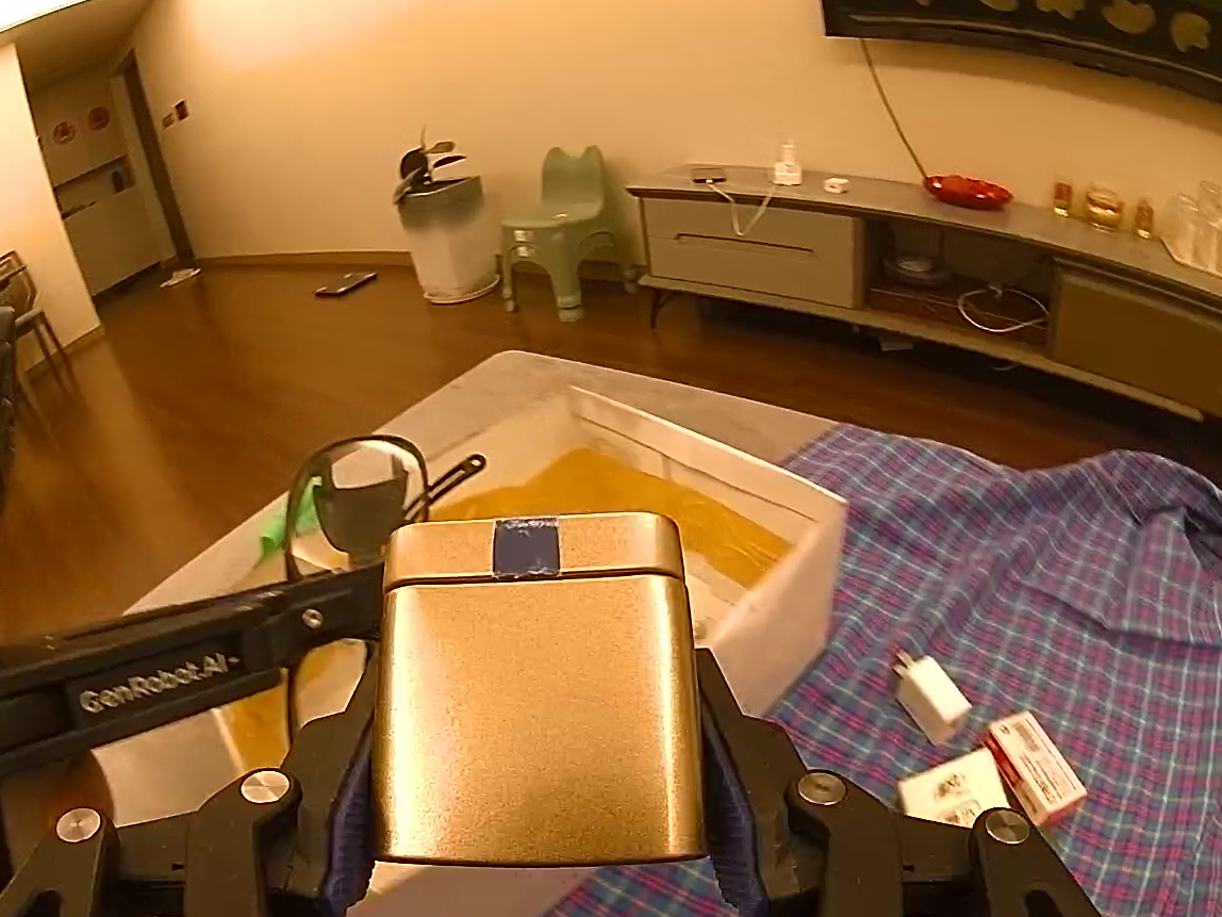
1. the white charger near [936, 704] vs the gold tin near [533, 734], which is further away
Tell me briefly.
The white charger is the more distant one.
2. What would you say the width of the gold tin near [533, 734] is (inches)? Tell me briefly.
About 1.7 inches.
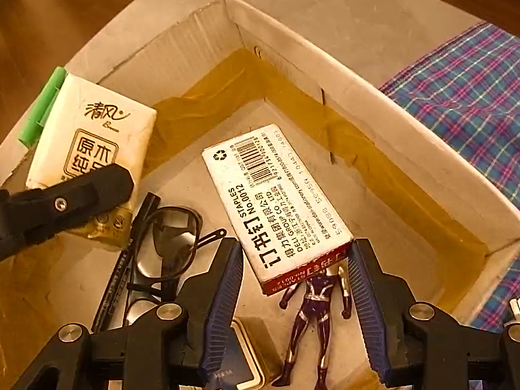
3. What would you say the width of the box near [290, 229] is (inches)? Tell me briefly.
About 1.4 inches.
